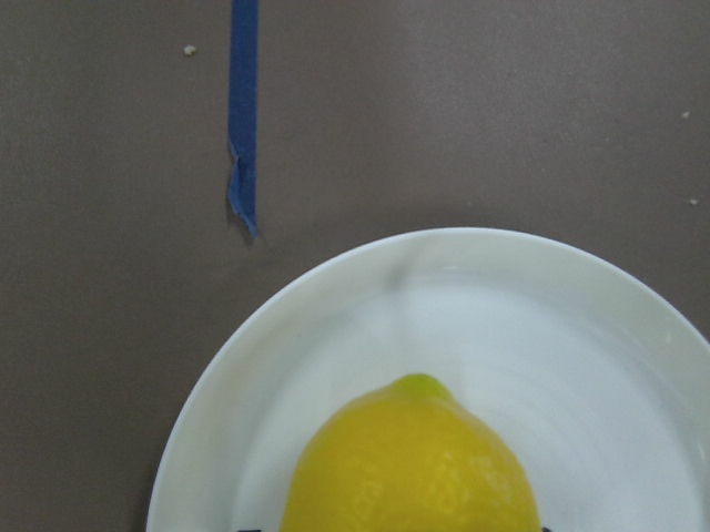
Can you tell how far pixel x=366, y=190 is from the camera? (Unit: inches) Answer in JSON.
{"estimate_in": 7.0}

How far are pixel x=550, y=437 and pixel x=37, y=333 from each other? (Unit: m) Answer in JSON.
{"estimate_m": 0.169}

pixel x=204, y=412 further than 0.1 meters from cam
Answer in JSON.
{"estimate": true}

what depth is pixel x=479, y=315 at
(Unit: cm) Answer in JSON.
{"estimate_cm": 16.8}

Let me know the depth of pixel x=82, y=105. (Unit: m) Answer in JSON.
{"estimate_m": 0.177}

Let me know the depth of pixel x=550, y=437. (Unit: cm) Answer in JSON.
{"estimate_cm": 16.5}

